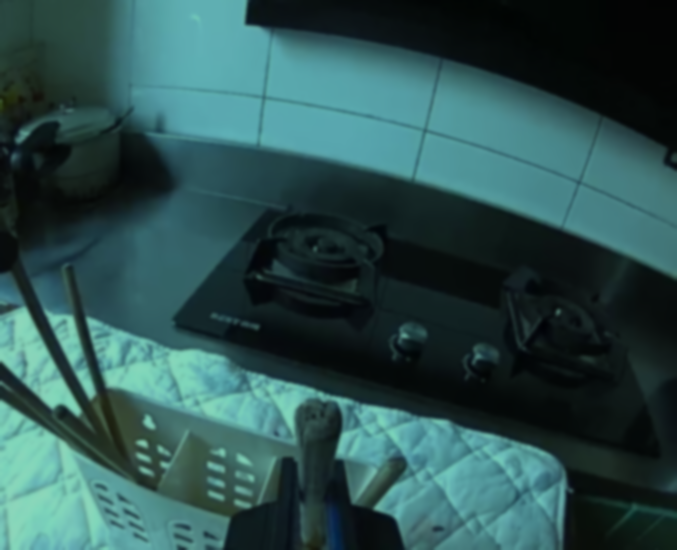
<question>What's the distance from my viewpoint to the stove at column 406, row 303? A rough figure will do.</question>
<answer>750 millimetres.</answer>
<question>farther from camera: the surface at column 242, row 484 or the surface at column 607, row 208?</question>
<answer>The surface at column 607, row 208.</answer>
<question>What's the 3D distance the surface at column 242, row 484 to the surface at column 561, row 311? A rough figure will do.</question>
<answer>632 millimetres.</answer>
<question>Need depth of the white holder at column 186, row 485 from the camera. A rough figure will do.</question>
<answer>282 millimetres.</answer>
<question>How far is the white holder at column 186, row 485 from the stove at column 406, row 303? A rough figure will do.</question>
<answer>523 millimetres.</answer>
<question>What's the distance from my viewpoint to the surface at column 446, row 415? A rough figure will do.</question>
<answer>549 millimetres.</answer>
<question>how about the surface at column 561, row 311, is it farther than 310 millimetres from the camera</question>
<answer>Yep.</answer>
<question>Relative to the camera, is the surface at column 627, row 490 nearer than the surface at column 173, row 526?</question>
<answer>Nope.</answer>
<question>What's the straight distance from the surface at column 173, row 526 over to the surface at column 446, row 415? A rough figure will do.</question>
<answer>387 millimetres.</answer>
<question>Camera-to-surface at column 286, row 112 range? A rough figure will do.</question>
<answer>923 millimetres.</answer>
